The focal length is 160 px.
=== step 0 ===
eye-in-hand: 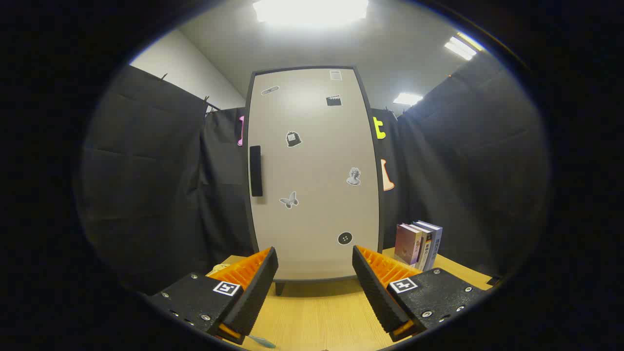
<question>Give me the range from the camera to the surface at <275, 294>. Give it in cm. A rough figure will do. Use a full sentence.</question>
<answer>The range from the camera to the surface at <275, 294> is 40 cm.</answer>
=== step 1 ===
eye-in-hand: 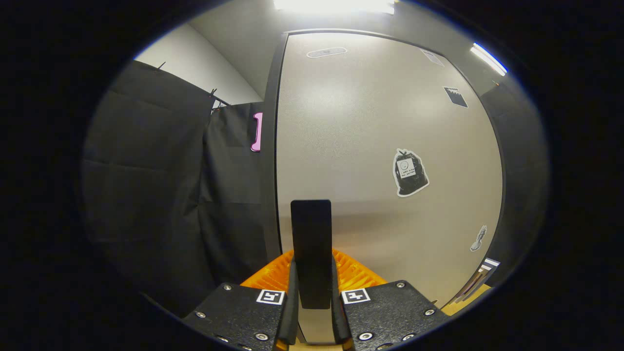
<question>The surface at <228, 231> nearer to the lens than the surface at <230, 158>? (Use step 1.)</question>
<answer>Yep</answer>
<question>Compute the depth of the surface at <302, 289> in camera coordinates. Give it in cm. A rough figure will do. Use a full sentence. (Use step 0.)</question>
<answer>The estimated depth of the surface at <302, 289> from the camera is 44 cm.</answer>
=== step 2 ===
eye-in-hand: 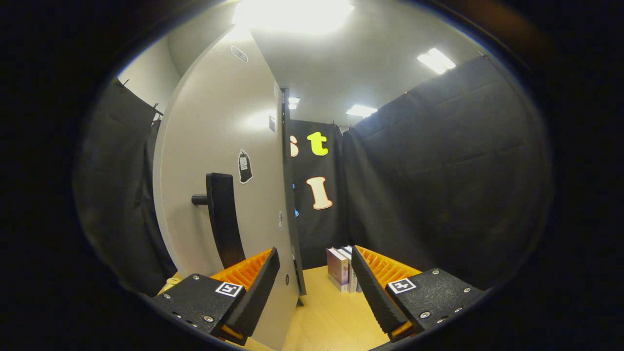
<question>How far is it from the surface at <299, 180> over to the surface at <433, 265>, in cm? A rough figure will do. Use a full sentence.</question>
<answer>As the crow flies, the surface at <299, 180> to the surface at <433, 265> is 134 cm.</answer>
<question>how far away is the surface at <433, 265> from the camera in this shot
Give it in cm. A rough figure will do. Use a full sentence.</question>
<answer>The estimated depth of the surface at <433, 265> from the camera is 62 cm.</answer>
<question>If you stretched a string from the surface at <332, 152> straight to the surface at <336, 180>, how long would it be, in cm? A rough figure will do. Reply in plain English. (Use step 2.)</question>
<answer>Straight-line distance, the surface at <332, 152> to the surface at <336, 180>: 36 cm.</answer>
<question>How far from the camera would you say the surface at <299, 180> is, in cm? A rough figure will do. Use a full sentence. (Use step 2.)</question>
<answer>From the lens, the surface at <299, 180> is about 147 cm away.</answer>
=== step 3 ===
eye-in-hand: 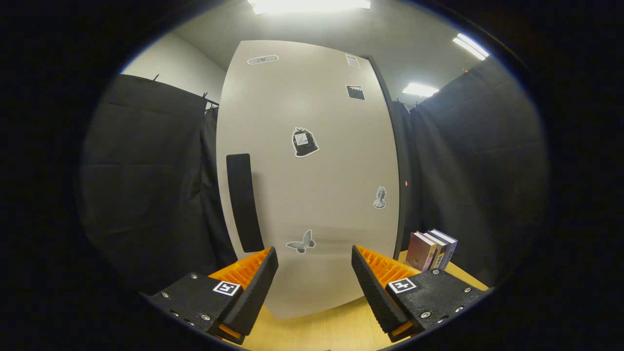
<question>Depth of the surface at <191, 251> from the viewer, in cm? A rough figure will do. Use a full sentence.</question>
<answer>Looking through the camera, the surface at <191, 251> is about 63 cm away.</answer>
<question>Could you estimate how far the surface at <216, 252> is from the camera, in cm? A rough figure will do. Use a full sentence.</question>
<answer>The camera is separated from the surface at <216, 252> by 79 cm.</answer>
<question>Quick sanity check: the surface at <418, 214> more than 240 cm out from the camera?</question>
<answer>Nope</answer>
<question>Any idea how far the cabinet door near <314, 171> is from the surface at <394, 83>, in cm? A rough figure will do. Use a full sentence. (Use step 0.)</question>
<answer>The 3D distance between the cabinet door near <314, 171> and the surface at <394, 83> comes to 329 cm.</answer>
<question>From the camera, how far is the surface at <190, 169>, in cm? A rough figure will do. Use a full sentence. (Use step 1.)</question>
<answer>The distance between the lens and the surface at <190, 169> is 69 cm.</answer>
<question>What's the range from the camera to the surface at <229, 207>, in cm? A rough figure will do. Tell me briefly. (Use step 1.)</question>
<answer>The depth at the surface at <229, 207> is 73 cm.</answer>
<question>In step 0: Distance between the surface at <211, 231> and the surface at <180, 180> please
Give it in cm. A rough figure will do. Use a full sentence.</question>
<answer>The segment joining the surface at <211, 231> and the surface at <180, 180> has a length of 45 cm.</answer>
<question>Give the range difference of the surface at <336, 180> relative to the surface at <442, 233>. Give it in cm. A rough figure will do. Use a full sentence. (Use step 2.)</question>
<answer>Relative to the surface at <442, 233>, the surface at <336, 180> is further back by 95 cm.</answer>
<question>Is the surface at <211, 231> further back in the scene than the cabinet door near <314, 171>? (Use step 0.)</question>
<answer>Yep</answer>
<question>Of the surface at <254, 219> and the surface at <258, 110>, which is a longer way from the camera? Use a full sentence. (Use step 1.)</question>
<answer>Depth comparison of the surface at <254, 219> and the surface at <258, 110>: the farther is the surface at <258, 110>.</answer>
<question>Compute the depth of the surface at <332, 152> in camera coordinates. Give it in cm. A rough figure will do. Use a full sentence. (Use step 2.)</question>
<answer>Measured from the camera, the surface at <332, 152> is 168 cm away.</answer>
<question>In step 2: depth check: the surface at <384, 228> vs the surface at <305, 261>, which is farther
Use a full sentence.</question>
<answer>Between the surface at <384, 228> and the surface at <305, 261>, the one lying at greater depth is the surface at <305, 261>.</answer>
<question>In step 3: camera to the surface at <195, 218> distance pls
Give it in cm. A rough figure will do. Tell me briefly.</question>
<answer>The surface at <195, 218> is at a depth of 74 cm.</answer>
